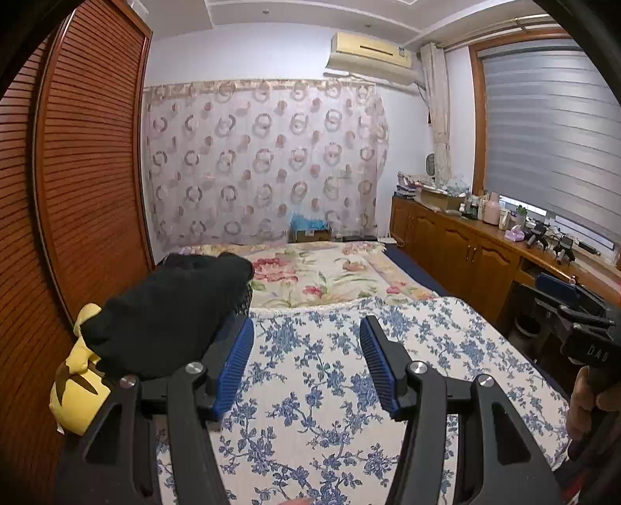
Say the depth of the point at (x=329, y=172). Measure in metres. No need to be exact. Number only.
2.11
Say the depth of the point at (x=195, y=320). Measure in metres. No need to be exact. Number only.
0.27
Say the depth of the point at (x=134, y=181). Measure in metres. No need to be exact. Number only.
0.93
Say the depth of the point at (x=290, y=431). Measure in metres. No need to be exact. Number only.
0.23
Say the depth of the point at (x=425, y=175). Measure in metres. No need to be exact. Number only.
2.24
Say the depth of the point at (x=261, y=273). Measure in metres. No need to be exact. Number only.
1.20
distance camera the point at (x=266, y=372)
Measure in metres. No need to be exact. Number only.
0.32
